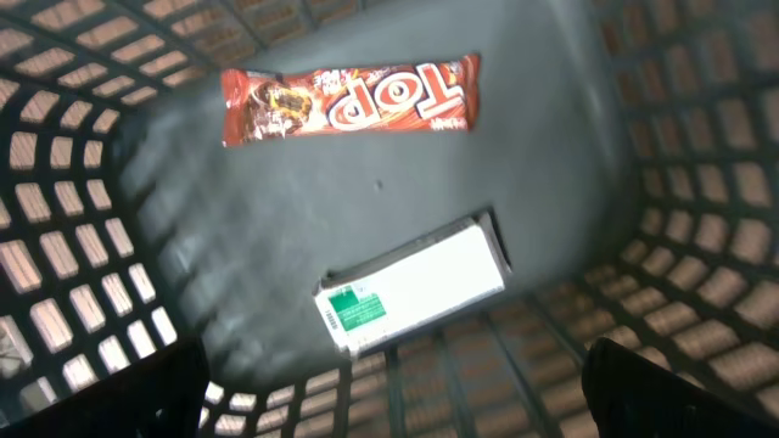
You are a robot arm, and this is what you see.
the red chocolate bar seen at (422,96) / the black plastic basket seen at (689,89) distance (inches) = 6.1
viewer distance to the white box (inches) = 10.6
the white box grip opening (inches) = 2.1
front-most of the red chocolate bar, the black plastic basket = black plastic basket
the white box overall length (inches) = 5.1
